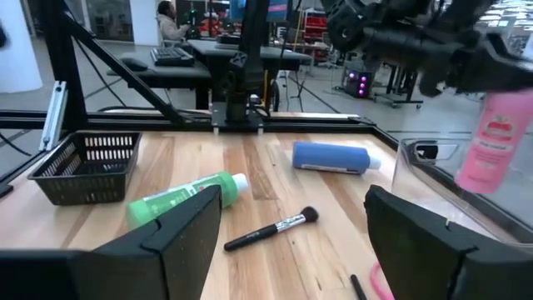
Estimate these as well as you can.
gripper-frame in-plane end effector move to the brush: Left by 4 millimetres; down by 158 millimetres.
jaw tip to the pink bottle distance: 338 millimetres.
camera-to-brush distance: 343 millimetres.
